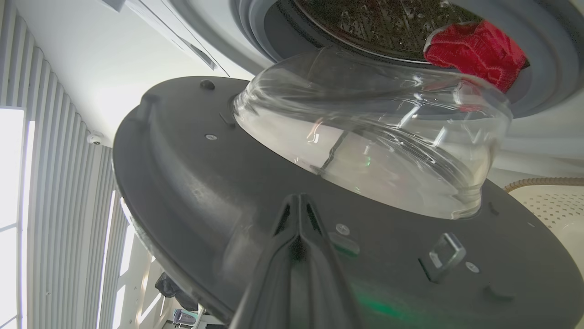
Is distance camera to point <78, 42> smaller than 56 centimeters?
no

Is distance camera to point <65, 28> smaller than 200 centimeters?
yes

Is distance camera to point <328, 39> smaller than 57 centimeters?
yes

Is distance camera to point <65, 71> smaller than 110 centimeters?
no

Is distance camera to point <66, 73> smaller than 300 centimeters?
yes

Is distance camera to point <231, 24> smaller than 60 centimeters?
yes

